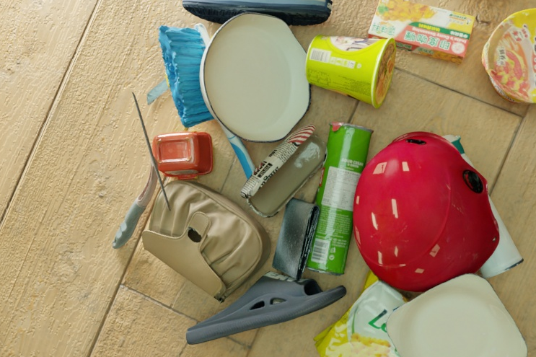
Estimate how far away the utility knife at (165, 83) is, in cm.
113.8
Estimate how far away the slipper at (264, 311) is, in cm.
104.3
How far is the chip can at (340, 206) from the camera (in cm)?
104.9
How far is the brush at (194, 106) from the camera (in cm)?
105.4
